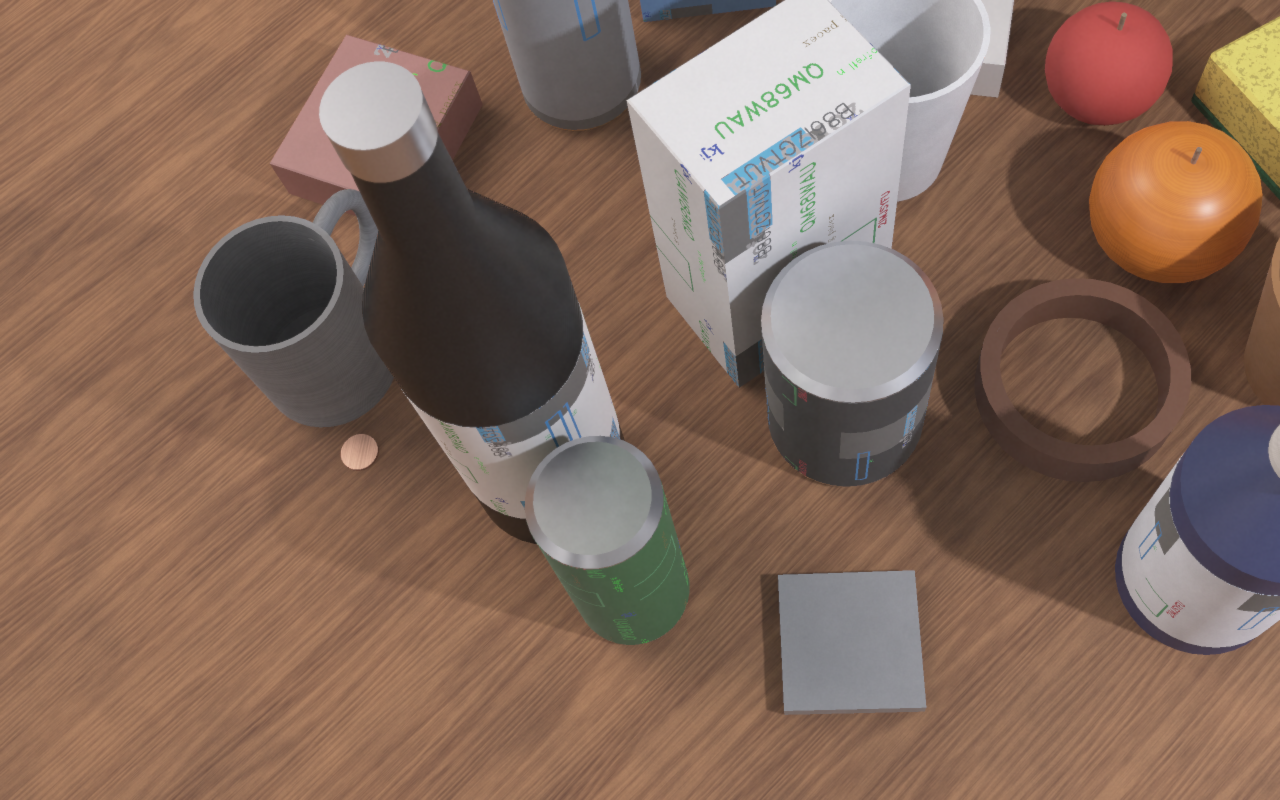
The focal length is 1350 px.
Input: How far is the mug at pixel <283, 299> from me, looking through this camera in centimetres? Just the number.
Output: 68.4
Input: How far away does the spot at <325, 138> sit from the point where this was shot in centimetres? Just the number.
Output: 71.2
Input: quick check: the bottle at pixel <464, 298> or the tile at pixel <851, 643> closer to cam?
Output: bottle
Input: Give me the depth of the can at pixel <609, 537>. Report lengths in centimetres. Just the number.
Output: 50.0
Input: The spot at <583, 336> vs the spot at <1073, 551>: is the first one nearer the camera? Write 1 for yes and 0 for no.
Output: 1
Input: Would you say the spot at <1097, 205> sits under 200 cm away from the camera? Write 1 for yes and 0 for no.
Output: 1
